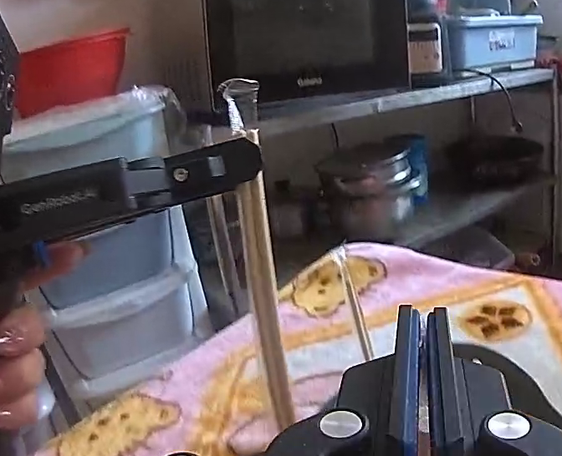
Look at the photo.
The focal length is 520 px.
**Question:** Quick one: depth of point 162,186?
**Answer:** 193 millimetres

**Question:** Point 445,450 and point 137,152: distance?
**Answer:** 871 millimetres

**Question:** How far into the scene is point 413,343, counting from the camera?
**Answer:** 108 millimetres

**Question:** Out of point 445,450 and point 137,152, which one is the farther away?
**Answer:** Point 137,152

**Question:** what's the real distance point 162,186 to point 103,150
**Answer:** 703 millimetres

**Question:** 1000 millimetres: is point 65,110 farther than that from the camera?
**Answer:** No

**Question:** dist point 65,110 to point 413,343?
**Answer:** 826 millimetres

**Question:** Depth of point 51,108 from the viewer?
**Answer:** 827 millimetres

